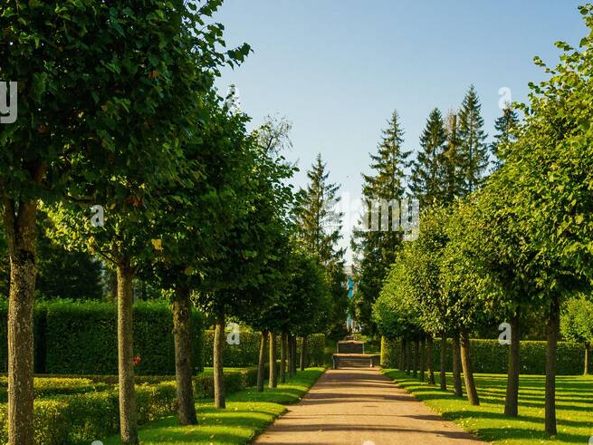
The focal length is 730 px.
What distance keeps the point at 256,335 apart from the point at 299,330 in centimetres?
1678

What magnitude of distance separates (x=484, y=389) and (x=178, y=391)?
26.7 metres

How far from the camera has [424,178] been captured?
7345 cm

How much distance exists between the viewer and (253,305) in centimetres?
2656

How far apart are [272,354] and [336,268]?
3811 centimetres

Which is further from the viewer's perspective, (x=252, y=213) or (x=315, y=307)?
(x=315, y=307)

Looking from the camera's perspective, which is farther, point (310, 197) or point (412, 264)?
point (310, 197)

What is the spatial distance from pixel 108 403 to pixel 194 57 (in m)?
10.7

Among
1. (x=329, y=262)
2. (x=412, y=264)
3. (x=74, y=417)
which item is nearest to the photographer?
(x=74, y=417)

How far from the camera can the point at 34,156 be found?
9.44 m

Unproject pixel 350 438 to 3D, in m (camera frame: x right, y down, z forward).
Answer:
(1.38, 5.45, 18.25)

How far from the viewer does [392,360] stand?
237ft

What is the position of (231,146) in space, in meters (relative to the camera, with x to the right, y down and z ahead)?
(-1.41, -1.66, 16.55)

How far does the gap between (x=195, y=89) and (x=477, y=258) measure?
1220 centimetres

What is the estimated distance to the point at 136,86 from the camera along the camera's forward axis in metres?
9.16

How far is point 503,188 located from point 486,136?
59.1 meters

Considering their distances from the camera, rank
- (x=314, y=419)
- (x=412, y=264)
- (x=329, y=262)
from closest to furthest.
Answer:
(x=314, y=419) < (x=412, y=264) < (x=329, y=262)

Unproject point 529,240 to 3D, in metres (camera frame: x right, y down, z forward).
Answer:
(6.05, 0.47, 18.59)

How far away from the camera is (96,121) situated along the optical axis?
29.1ft

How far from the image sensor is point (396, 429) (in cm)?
2036

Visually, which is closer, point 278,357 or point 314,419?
point 314,419

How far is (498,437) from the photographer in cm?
1831

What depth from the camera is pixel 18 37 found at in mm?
8601
